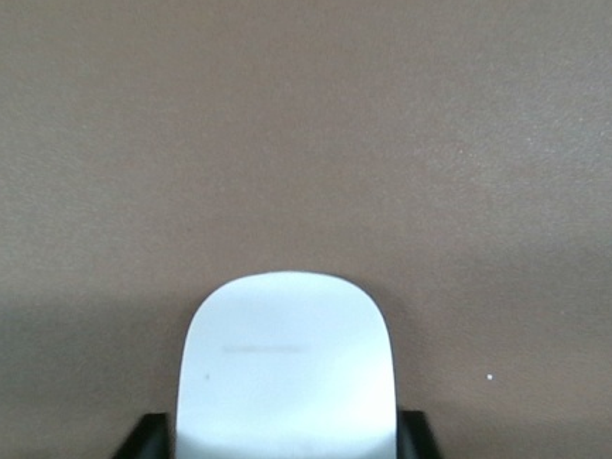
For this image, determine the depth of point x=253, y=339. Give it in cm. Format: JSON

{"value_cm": 14.7}

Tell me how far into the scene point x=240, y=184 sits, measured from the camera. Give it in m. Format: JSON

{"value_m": 0.157}

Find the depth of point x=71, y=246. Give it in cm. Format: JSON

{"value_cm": 15.9}

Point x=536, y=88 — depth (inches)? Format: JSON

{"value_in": 6.1}

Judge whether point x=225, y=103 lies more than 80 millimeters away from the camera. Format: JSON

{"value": true}

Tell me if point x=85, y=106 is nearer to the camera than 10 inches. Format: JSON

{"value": true}

